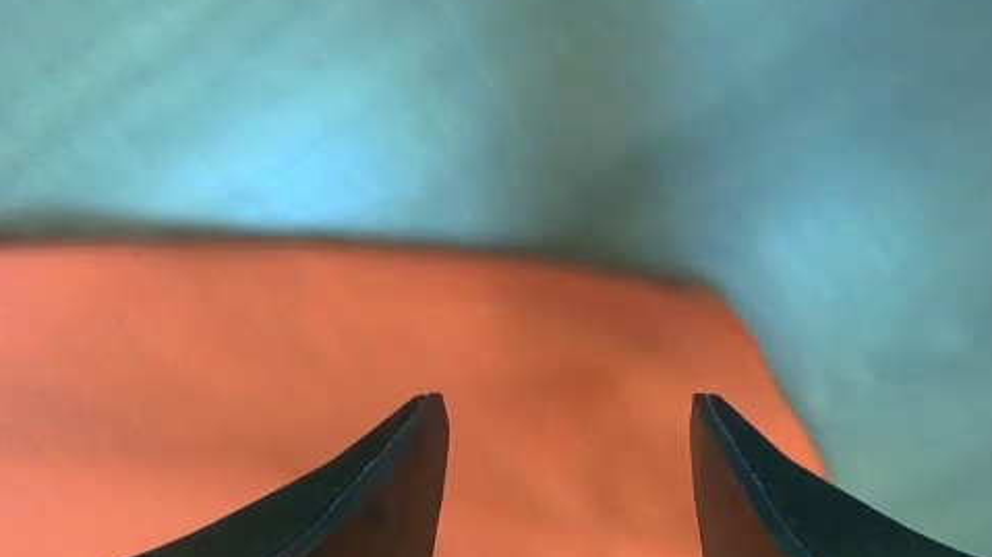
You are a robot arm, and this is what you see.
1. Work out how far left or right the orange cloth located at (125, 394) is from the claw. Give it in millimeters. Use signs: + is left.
+105
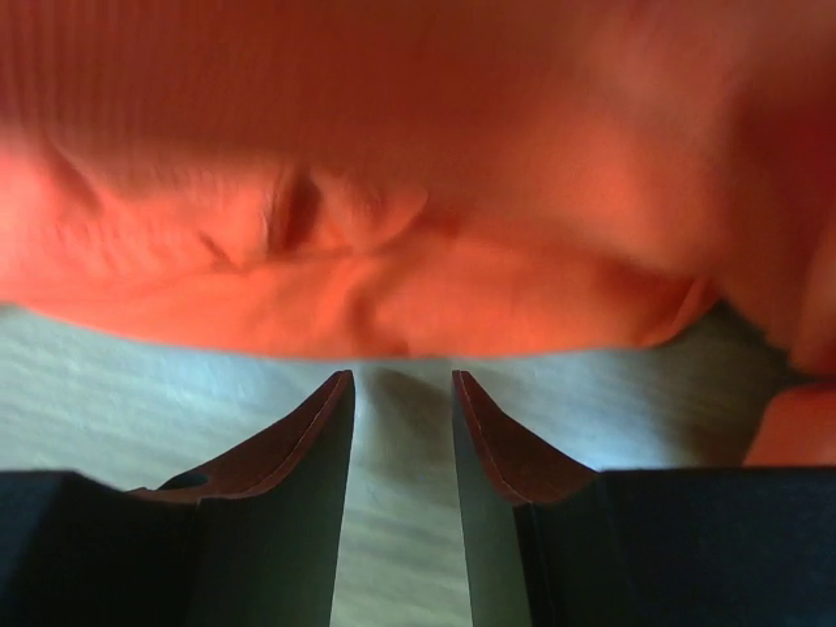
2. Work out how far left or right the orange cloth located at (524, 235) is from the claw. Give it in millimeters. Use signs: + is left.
-36
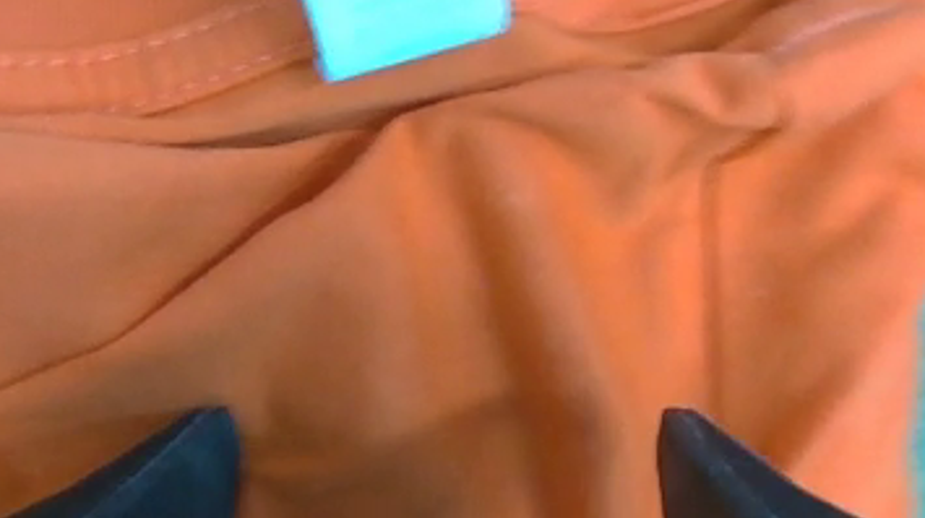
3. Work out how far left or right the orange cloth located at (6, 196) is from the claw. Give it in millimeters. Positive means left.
+57
